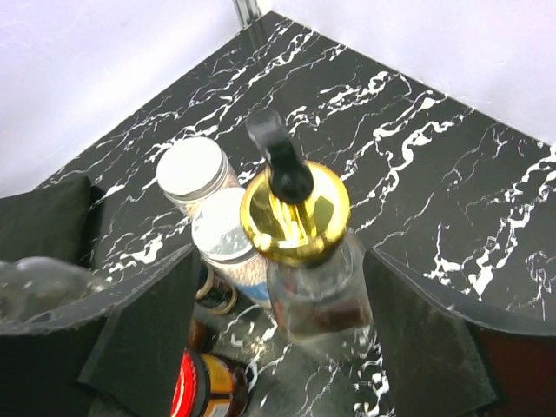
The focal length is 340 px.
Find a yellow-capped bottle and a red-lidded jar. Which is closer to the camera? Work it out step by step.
Yellow-capped bottle: pixel (294, 215), depth ≈ 9.8 cm
Red-lidded jar: pixel (211, 388), depth ≈ 24.2 cm
Compare the depths: 9.8 < 24.2
Closer to the camera: yellow-capped bottle
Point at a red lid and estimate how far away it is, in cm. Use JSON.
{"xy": [186, 387], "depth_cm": 20.8}
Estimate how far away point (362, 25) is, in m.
0.472
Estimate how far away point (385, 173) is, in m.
0.405
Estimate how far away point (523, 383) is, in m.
0.051
